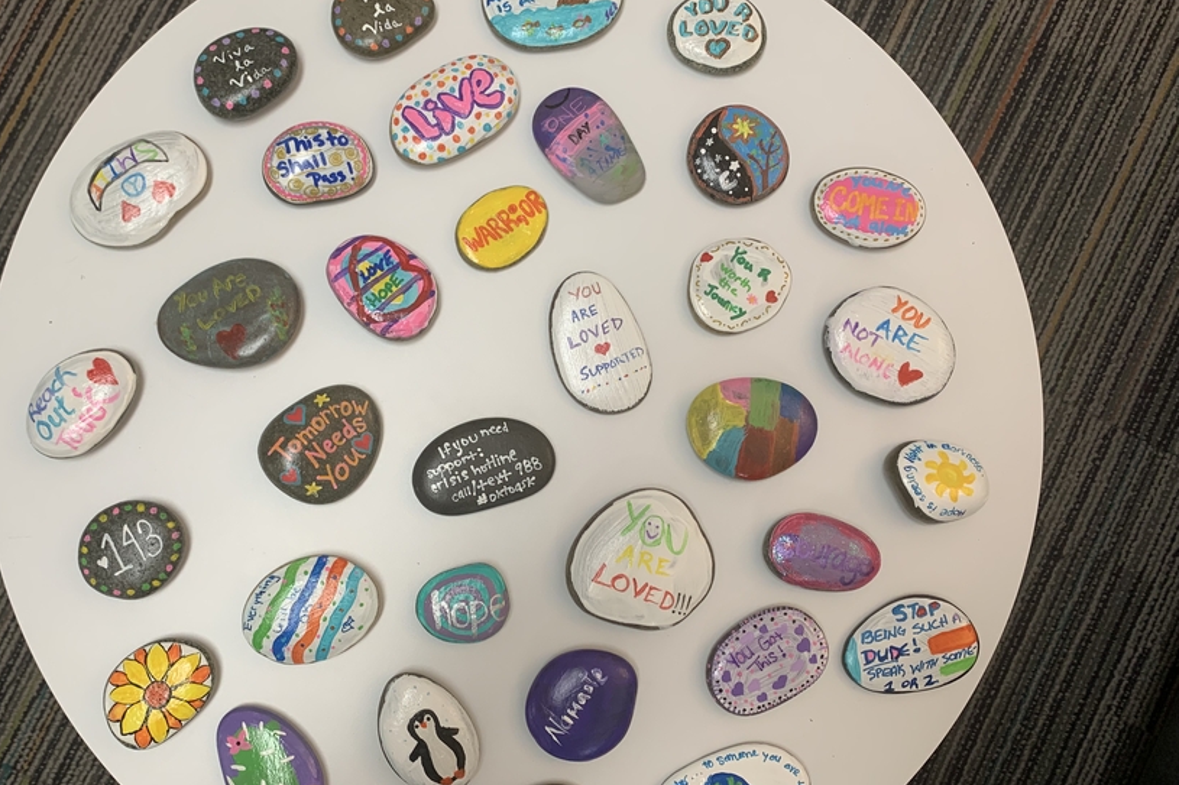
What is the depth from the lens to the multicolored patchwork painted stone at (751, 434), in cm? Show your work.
Edge pixels: (686, 426), (817, 426)
Real size across the view ≈ 9.3 cm
Size in pixels = 817 − 686 = 131 px
Focal length ≈ 910 px
Depth = focal length × real size / size in pixels = 910 × 9.3 / 131 = 64.6 cm
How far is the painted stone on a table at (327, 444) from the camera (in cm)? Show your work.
Edge pixels: (258, 445), (380, 445)
Real size across the view ≈ 8.7 cm
Size in pixels = 380 − 258 = 122 px
Depth = focal length × real size / size in pixels = 910 × 8.7 / 122 = 64.9 cm
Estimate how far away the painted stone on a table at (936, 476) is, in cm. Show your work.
Edge pixels: (899, 478), (988, 479)
Real size across the view ≈ 6.3 cm
Size in pixels = √((988 − 899)² + (479 − 478)²) = 89 px
Depth = focal length × real size / size in pixels = 910 × 6.3 / 89 = 64.4 cm
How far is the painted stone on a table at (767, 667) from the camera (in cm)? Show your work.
Edge pixels: (712, 695), (818, 624)
Real size across the view ≈ 9.2 cm
Size in pixels = √((818 − 712)² + (695 − 624)²) = 128 px
Depth = focal length × real size / size in pixels = 910 × 9.2 / 128 = 65.4 cm
